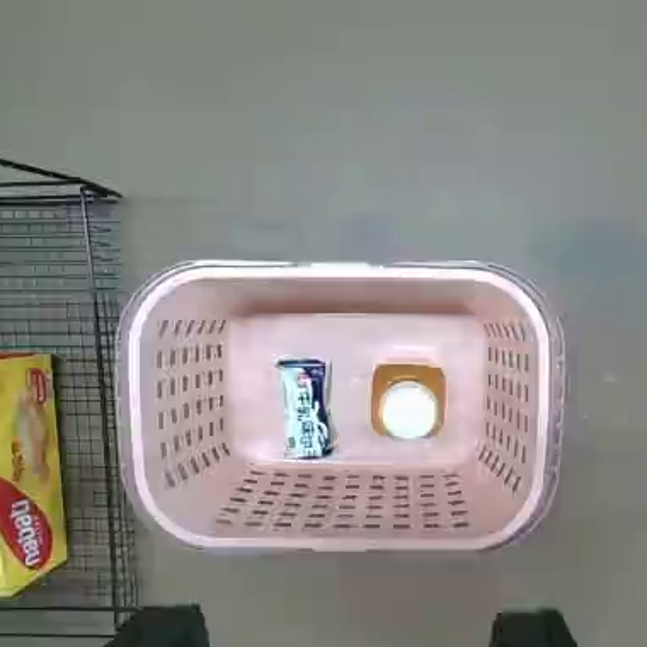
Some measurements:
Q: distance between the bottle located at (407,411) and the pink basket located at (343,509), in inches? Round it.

Around 5 inches

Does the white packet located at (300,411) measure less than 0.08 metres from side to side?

Yes

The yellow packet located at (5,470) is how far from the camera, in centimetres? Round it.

Around 55 centimetres

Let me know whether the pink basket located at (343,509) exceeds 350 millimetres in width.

No

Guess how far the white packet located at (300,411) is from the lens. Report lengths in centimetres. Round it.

Around 59 centimetres

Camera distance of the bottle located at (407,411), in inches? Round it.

Around 18 inches

